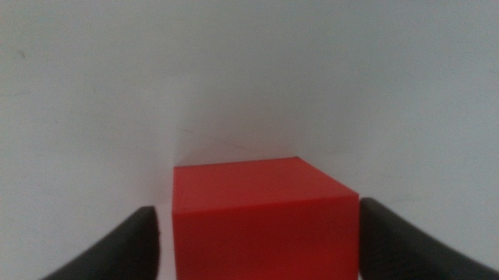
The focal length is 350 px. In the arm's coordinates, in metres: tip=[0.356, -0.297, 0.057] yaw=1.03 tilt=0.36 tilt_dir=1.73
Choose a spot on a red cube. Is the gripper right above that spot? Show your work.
Red cube: at (264, 218)
Spot straight below the gripper: (261, 231)
Gap right in the image ≈ -0.005 m
Gap up in the image ≈ 0.012 m
Image right, in the arm's axes = (cos(yaw), sin(yaw)) = (cos(1.03), sin(1.03)) = (0.515, 0.857)
Image up, in the arm's axes = (-sin(yaw), cos(yaw)) = (-0.857, 0.515)
Move = gap right * image right + gap up * image up = -0.005 * (0.515, 0.857) + 0.012 * (-0.857, 0.515) = (-0.013, 0.002) m
Target = tip + move = (0.356, -0.297) + (-0.013, 0.002) = (0.343, -0.295) m
Length of the move = sqrt((-0.013)^2 + 0.002^2) = 0.013 m
Lined up (within 0.02 m)? 0.013 < 0.02, so yes
